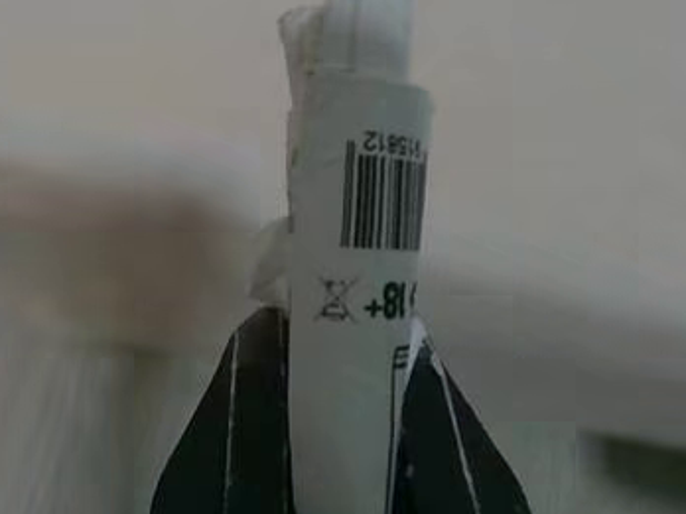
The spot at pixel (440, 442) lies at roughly 7.4 cm from the camera.
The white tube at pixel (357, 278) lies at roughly 6.9 cm from the camera.
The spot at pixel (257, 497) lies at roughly 7.1 cm from the camera.
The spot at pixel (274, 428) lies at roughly 7.6 cm from the camera.
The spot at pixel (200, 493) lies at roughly 7.0 cm from the camera.
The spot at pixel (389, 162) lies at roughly 6.9 cm from the camera.
